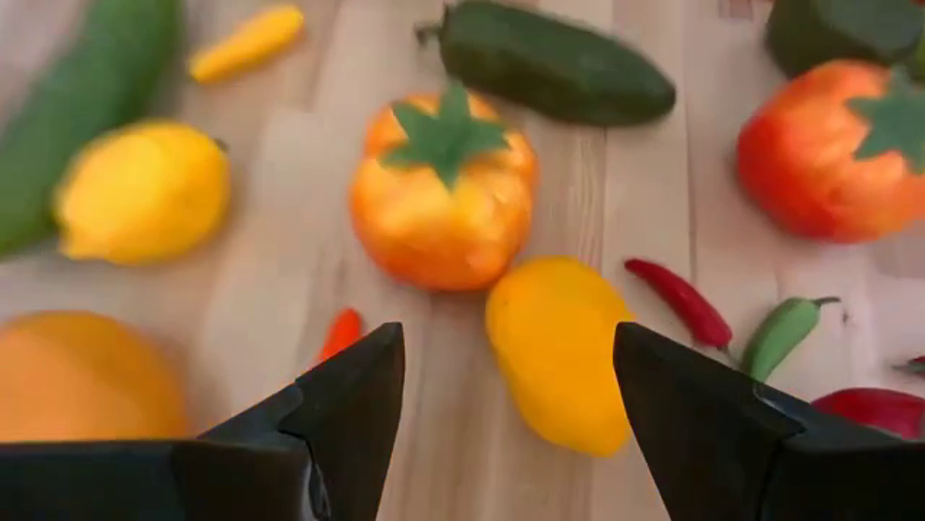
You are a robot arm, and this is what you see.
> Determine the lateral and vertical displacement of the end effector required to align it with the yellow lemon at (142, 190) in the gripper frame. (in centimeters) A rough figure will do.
13 cm left, 2 cm up
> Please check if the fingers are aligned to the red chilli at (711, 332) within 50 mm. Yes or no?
no
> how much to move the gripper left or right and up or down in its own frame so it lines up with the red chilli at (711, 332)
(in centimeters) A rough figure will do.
10 cm right, 4 cm down
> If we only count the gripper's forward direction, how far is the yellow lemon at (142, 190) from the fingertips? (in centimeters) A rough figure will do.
8 cm
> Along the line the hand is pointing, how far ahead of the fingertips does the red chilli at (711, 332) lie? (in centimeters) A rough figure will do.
9 cm
